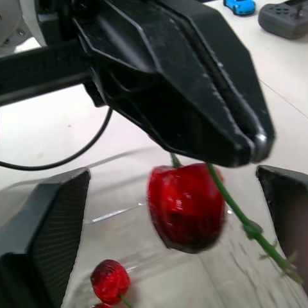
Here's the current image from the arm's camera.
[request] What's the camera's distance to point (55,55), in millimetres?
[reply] The distance from the camera to point (55,55) comes out to 104 mm.
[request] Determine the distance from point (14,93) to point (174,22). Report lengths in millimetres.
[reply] The straight-line distance between point (14,93) and point (174,22) is 73 mm.
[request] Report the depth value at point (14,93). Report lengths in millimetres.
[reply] The depth of point (14,93) is 102 mm.
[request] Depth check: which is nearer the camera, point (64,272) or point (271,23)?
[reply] Of the two, point (64,272) and point (271,23), the one nearest the camera is point (64,272).
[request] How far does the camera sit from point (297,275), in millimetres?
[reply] Point (297,275) has a depth from the camera of 72 mm.
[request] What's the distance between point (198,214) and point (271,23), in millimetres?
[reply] Taking depth into account, point (198,214) and point (271,23) are 481 mm apart.
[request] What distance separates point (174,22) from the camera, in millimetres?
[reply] The distance between the lens and point (174,22) is 66 mm.
